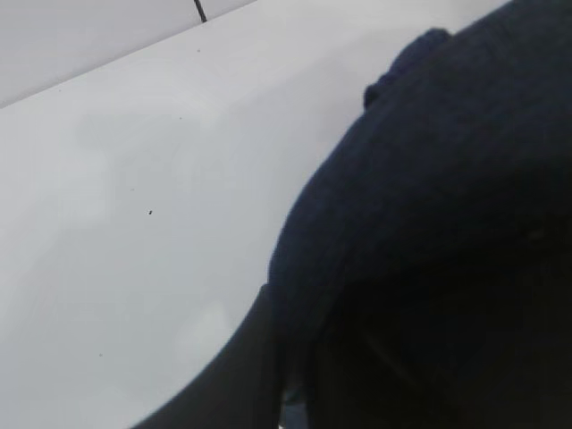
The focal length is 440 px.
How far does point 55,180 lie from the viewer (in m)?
0.349

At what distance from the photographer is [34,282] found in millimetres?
311

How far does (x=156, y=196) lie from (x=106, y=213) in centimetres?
3.9

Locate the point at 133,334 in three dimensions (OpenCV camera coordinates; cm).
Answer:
(-9.8, 8.6, 28.4)

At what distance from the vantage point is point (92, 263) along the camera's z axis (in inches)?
12.26

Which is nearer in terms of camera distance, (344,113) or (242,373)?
(242,373)

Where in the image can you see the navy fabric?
[447,179]

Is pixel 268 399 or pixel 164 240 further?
pixel 164 240

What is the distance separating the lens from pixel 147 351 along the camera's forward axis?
27.7 cm

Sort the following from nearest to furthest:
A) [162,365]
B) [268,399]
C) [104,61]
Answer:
1. [268,399]
2. [162,365]
3. [104,61]

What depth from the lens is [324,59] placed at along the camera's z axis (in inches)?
14.38

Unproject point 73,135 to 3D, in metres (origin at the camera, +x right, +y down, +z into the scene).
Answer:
(-0.176, -0.053, 0.367)

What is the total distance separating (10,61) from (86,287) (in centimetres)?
19.3

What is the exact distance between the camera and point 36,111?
0.384 metres

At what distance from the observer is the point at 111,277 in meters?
0.304

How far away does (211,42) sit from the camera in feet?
1.292

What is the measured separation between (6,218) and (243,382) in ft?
1.107

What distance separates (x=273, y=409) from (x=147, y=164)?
0.303m
